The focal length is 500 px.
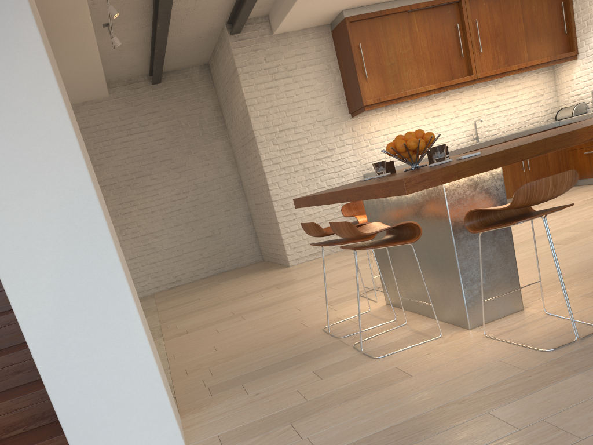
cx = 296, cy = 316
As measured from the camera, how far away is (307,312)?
418 centimetres

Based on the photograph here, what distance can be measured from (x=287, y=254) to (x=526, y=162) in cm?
350

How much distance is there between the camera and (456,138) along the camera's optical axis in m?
7.17

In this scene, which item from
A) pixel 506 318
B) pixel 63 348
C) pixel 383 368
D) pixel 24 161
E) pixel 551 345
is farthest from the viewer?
pixel 506 318

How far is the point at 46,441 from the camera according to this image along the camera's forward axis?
2.45 metres

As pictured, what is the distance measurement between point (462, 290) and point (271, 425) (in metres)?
1.29

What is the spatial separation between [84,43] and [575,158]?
621 cm

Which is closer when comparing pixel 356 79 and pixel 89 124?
pixel 356 79

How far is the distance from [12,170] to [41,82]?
346mm

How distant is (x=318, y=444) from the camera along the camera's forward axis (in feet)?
6.74

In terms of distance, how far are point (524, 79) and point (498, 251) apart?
5907 millimetres

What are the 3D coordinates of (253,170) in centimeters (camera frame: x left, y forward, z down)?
(60, 697, -202)

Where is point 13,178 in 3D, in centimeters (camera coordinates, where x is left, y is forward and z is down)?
(108, 192, -53)

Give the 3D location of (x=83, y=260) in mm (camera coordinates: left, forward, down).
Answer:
(861, 2043, -227)

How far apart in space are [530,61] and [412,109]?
1.73 meters

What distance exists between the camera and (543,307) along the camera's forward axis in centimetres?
277

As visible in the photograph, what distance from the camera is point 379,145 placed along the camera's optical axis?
6850mm

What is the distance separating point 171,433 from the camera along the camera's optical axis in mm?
2269

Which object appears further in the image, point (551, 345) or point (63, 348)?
point (551, 345)

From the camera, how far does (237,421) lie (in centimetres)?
247

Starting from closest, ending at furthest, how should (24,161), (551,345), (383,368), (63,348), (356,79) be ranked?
(24,161) < (63,348) < (551,345) < (383,368) < (356,79)

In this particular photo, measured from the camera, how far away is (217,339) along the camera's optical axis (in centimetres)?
411

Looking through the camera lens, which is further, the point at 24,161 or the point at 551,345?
the point at 551,345
